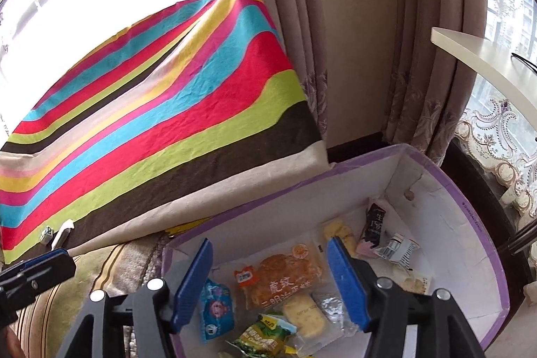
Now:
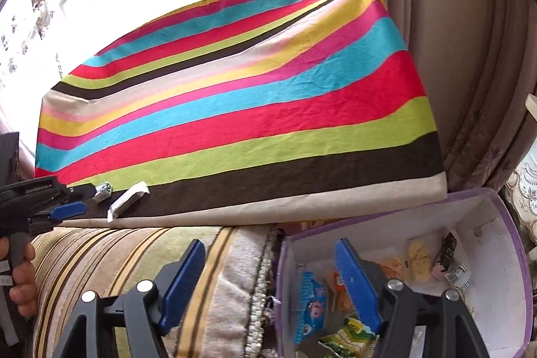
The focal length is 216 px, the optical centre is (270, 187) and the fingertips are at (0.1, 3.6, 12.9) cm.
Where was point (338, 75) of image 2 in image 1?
[211, 78]
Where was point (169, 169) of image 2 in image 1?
[85, 204]
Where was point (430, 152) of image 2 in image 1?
[295, 126]
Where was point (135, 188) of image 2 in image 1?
[64, 225]
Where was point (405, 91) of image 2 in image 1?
[265, 72]
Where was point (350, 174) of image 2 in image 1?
[209, 173]
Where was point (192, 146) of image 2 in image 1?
[99, 180]
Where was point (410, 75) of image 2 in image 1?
[269, 54]
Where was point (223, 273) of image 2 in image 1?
[112, 282]
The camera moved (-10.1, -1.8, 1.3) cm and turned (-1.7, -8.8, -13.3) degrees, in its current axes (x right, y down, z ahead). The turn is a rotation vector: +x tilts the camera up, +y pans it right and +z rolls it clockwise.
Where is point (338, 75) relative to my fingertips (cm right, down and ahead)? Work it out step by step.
In image 1: (211, 78)
Lens distortion: too large to triangulate
Estimated depth ≈ 27.0 cm
Right of the camera ≈ 9.7 cm
Down from the camera ≈ -16.2 cm
From the fingertips = (right, down, depth) - fingertips = (9.7, -16.2, 27.0) - (0.1, 3.6, 12.9) = (9.6, -19.8, 14.1) cm
Between the fingers? no
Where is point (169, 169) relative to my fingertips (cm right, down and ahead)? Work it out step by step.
In image 1: (85, 204)
Lens distortion: too large to triangulate
Estimated depth ≈ 24.9 cm
Right of the camera ≈ -12.7 cm
Down from the camera ≈ -2.3 cm
From the fingertips = (right, down, depth) - fingertips = (-12.7, -2.3, 24.9) - (0.1, 3.6, 12.9) = (-12.8, -5.9, 12.0) cm
Between the fingers? no
